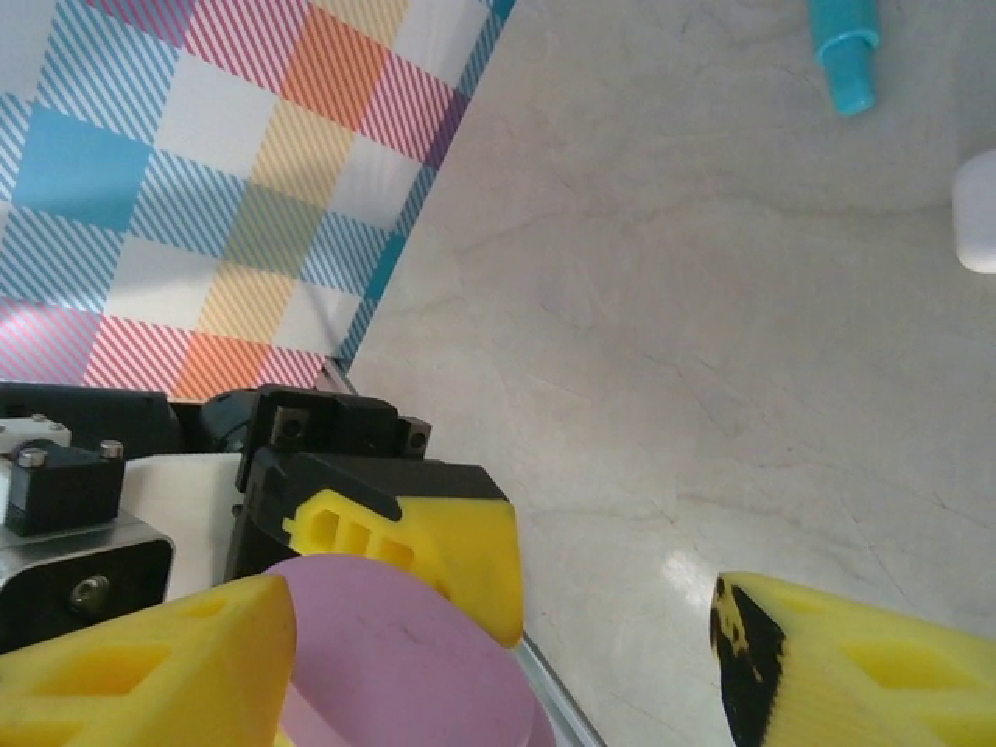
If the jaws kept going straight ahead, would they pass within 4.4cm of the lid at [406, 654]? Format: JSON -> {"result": true}
